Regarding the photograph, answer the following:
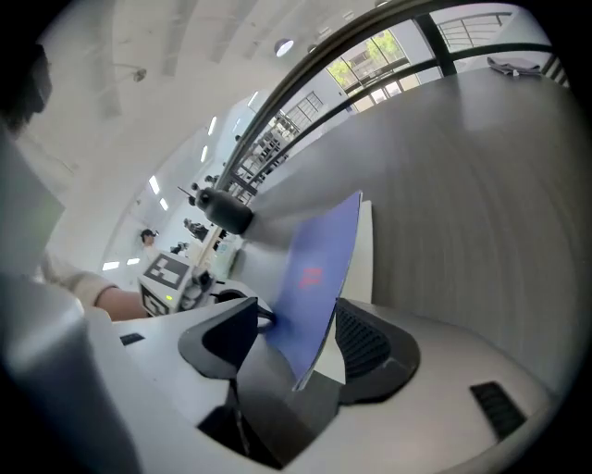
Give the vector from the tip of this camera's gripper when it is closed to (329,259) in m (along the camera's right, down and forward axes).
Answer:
(0.044, -0.021, 0.050)

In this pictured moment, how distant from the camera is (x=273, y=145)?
385.9 centimetres

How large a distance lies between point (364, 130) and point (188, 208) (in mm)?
5980

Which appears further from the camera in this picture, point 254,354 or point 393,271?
point 254,354

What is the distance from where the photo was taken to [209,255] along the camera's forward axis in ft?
5.142

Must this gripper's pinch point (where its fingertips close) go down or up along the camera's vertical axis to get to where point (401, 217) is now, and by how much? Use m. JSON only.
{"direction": "up", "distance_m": 0.069}

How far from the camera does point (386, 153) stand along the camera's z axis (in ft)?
0.643

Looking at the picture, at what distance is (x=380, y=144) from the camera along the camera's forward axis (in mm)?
217

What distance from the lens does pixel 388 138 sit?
8.25 inches

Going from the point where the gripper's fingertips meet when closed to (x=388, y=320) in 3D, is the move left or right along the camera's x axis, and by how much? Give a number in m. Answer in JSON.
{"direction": "right", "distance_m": 0.052}

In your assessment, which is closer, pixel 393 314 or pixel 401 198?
pixel 393 314

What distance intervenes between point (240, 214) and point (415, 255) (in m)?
0.544

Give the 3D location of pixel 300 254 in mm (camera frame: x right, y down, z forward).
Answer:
(4, 35, 218)

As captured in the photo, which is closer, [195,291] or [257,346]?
[195,291]

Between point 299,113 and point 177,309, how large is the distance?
552.3cm

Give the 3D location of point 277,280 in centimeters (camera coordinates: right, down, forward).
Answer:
(-3.4, 8.5, 23.7)

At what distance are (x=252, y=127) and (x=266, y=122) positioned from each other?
0.087 meters

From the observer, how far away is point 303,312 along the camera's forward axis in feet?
0.495

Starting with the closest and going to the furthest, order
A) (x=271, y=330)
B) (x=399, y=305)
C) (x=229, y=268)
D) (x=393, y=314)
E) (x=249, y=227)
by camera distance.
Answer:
(x=393, y=314) → (x=399, y=305) → (x=271, y=330) → (x=229, y=268) → (x=249, y=227)

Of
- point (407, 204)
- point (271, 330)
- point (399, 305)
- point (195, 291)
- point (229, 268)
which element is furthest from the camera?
point (229, 268)

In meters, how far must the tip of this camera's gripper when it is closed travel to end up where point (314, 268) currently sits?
0.072

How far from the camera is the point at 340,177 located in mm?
260

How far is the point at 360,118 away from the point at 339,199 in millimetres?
329

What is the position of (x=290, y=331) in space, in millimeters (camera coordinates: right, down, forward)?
(-8, 125, 152)

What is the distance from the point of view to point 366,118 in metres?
0.310

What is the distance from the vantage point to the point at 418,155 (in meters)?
0.146

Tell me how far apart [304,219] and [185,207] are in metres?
5.965
